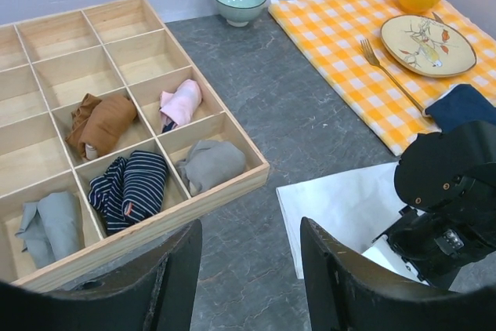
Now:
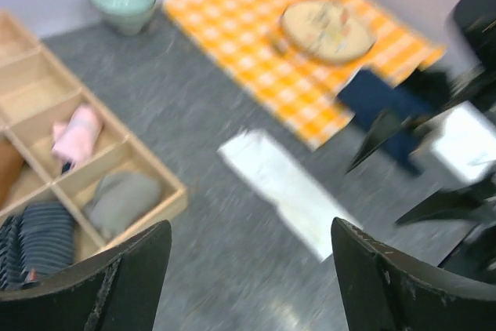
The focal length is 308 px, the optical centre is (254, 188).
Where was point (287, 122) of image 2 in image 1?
[372, 126]
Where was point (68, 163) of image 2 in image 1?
[170, 125]
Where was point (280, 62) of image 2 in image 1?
[373, 69]
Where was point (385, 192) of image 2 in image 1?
hidden
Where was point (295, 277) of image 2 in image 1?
hidden
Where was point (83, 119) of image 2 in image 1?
[188, 89]
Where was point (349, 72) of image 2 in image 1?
[443, 89]
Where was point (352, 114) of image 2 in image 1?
[440, 128]
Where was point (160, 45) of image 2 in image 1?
[261, 40]
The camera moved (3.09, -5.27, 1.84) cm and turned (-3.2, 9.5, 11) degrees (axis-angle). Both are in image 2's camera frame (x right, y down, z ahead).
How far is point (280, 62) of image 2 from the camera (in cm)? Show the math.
In image 1: (373, 69)
Lens distortion: small
With the camera's turn undone = (373, 69) rotated by (3.2, -9.5, -11) degrees = (294, 39)
Disparity in y = 39 - 62 = -23 px
Pixels from centre = 39 - 188 = -149 px
Depth = (focal length * move down - pixels from centre * move ahead) / disparity = (308 * (-5.27) - (-149) * 1.84) / (-23) = (-1623.16 - (-274.16)) / (-23) = -1349 / (-23) = 58.7 cm
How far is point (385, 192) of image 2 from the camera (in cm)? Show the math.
In image 1: hidden, so can't triangulate
Depth by eye ≈ 49.0 cm
